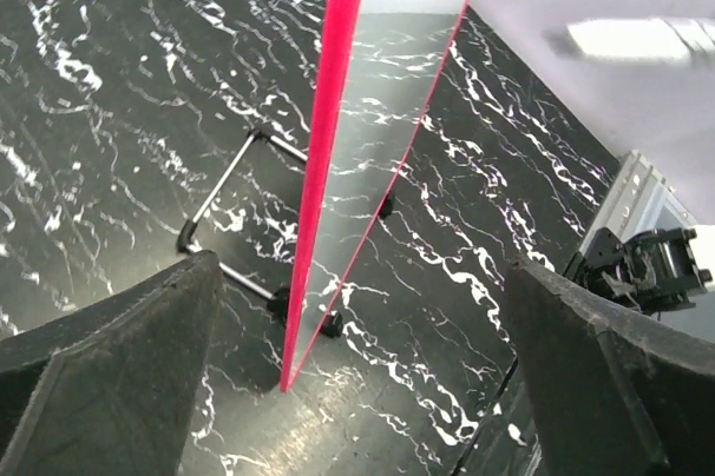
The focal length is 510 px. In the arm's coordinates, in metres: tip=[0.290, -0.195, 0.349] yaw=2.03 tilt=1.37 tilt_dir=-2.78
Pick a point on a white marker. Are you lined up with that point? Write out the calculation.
White marker: at (625, 40)
Where the gripper would land if lowered vertically: (187, 385)
Gap right in the picture ≈ 0.044 m
Gap up in the picture ≈ 0.045 m
Picture right, in the arm's axes = (cos(yaw), sin(yaw)) = (cos(2.03), sin(2.03)) = (-0.443, 0.896)
Picture up, in the arm's axes = (-sin(yaw), cos(yaw)) = (-0.896, -0.443)
Move = gap right · picture right + gap up · picture up = 0.044 · (-0.443, 0.896) + 0.045 · (-0.896, -0.443) = (-0.060, 0.019) m
Target = tip + move = (0.290, -0.195) + (-0.060, 0.019) = (0.230, -0.176) m
Length of the move = √((-0.060)² + 0.019²) = 0.063 m
Lined up (within 0.02 m)? 0.063 ≥ 0.02, so no
